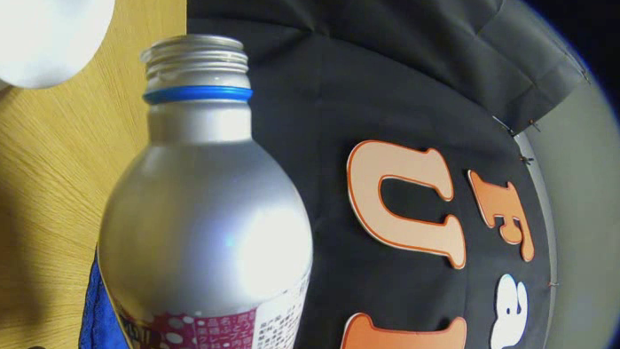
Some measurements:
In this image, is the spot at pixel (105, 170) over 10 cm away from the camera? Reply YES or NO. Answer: YES
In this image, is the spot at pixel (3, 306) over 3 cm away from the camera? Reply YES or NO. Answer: YES
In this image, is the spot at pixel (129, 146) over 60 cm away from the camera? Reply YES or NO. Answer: NO
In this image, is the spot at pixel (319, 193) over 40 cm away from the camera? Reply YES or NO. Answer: YES
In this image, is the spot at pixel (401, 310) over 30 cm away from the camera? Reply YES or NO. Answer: YES
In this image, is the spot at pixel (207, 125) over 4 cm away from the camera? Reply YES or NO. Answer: YES
